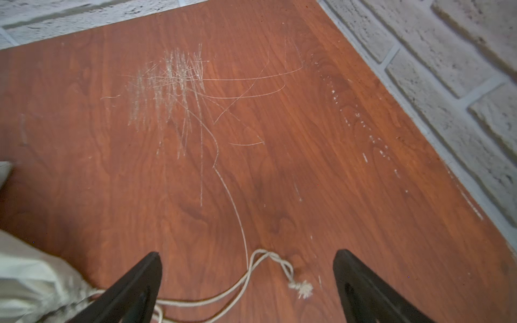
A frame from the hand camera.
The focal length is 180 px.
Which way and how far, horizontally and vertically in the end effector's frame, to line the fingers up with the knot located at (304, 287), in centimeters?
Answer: Right: 5.1 centimeters, down: 8.9 centimeters.
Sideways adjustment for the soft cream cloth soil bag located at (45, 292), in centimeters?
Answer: Left: 17.8 centimeters.
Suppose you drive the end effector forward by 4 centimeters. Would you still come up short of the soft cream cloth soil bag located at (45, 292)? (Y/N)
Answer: N.
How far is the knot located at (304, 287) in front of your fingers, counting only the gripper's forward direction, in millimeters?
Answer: 40 millimeters.
